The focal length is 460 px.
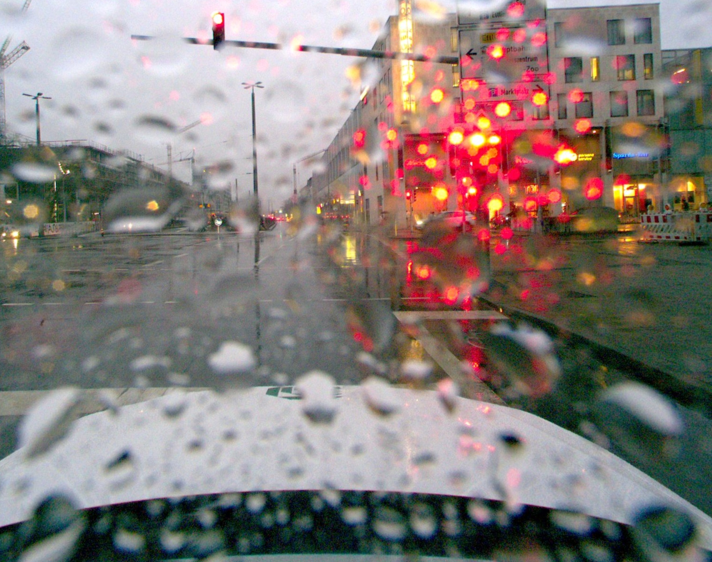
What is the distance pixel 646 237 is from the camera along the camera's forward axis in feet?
61.4

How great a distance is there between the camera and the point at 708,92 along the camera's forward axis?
50.3 metres

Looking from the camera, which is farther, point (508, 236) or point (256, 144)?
point (256, 144)

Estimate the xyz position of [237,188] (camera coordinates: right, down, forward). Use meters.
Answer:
(-10.43, -7.92, 38.11)

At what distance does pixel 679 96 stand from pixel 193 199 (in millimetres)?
50414

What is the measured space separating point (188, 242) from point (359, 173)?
25.5 meters

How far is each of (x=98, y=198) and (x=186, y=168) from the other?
1008 inches

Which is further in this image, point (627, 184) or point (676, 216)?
point (627, 184)

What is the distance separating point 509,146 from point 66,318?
151ft

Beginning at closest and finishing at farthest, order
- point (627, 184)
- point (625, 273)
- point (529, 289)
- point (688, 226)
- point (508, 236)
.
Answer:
point (529, 289), point (625, 273), point (688, 226), point (508, 236), point (627, 184)

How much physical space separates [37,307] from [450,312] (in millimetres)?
6543

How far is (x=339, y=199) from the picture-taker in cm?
5627

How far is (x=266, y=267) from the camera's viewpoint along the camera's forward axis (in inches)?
510

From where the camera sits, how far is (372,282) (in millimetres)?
57289

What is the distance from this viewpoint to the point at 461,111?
10794 millimetres

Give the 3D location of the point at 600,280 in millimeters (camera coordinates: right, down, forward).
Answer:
(4628, -76, 9569)

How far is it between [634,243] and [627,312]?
13.5 meters

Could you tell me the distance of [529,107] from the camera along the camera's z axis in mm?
45378

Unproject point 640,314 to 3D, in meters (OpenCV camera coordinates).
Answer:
(3.74, 0.37, 6.79)

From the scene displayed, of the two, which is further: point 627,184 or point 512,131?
point 627,184

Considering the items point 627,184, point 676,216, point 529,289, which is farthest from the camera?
point 627,184

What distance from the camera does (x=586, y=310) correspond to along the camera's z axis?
7.04 m

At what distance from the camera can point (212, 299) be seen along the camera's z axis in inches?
316
